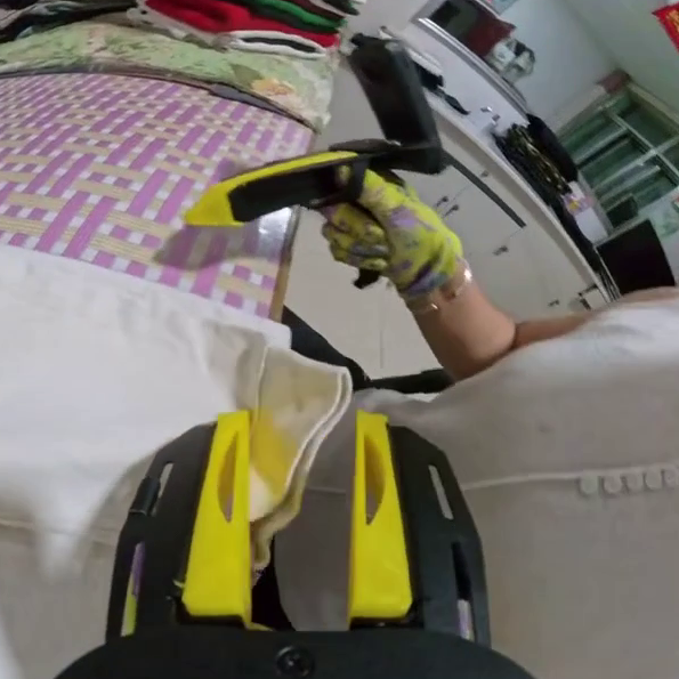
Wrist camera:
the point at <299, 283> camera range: 53.4 inches.
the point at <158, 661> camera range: 1.2 inches.
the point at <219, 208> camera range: 8.1 inches.
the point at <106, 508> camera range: 5.2 inches.
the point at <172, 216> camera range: 10.1 inches.
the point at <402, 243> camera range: 10.2 inches.
